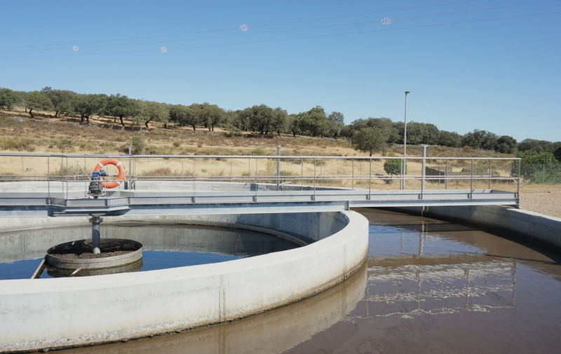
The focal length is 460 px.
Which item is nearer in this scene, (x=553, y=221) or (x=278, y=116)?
(x=553, y=221)

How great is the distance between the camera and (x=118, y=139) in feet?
175

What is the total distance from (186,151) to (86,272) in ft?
119

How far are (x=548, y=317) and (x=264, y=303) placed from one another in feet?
17.4

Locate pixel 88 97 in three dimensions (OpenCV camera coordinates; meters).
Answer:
(-33.41, -13.88, 79.50)

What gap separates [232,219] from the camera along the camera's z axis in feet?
61.0

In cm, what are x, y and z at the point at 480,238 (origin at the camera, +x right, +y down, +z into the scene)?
(681, 211, 1563)

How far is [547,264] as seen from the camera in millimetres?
12094

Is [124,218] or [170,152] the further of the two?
[170,152]

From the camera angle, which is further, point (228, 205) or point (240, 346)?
point (228, 205)

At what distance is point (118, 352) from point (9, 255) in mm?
9954

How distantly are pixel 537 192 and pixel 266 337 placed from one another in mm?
22853

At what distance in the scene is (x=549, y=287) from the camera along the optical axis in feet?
33.6

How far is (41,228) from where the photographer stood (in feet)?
58.7

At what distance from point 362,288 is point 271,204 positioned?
415 cm

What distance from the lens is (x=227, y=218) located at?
734 inches

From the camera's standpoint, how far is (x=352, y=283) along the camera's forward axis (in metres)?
10.3

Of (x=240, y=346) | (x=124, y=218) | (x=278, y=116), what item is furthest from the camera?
(x=278, y=116)

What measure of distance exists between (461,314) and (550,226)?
705cm

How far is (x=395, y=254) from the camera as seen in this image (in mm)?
13430

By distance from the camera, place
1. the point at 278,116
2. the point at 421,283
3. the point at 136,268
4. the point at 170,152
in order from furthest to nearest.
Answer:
the point at 278,116 > the point at 170,152 > the point at 136,268 > the point at 421,283

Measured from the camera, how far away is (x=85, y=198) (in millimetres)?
11641

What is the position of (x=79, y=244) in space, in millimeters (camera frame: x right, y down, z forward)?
(-5884, 1972, 13414)
